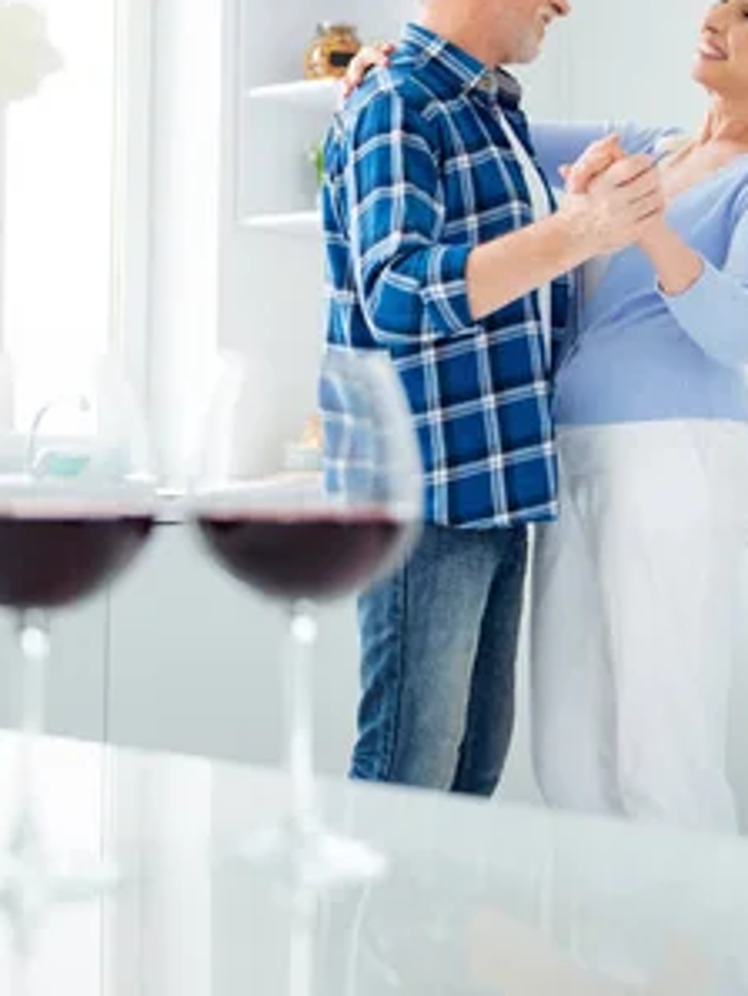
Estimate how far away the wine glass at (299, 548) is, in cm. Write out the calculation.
Endpoints: (323, 350), (323, 888)
Physical size ≈ 21.2 cm
Apparent size = 888 − 350 = 538 px
Focal length ≈ 1940 px
Depth = focal length × physical size / apparent size = 1940 × 21.2 / 538 = 76.4 cm
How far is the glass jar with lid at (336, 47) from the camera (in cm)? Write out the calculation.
Endpoints: (333, 22), (333, 79)
Physical size ≈ 13.1 cm
Apparent size = 79 − 22 = 57 px
Depth = focal length × physical size / apparent size = 1940 × 13.1 / 57 = 445.9 cm
